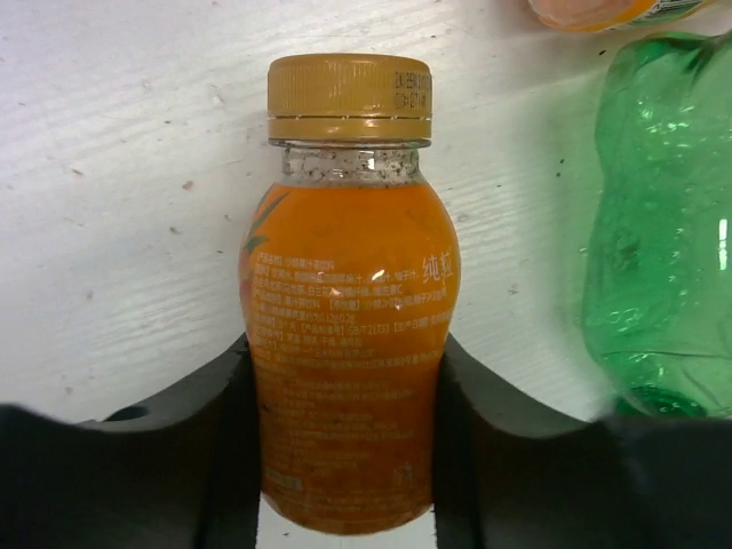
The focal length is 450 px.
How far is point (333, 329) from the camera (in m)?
0.097
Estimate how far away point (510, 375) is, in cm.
18.1
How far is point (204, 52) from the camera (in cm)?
13.5
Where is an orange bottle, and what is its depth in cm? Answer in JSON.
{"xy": [349, 265], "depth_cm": 9.5}
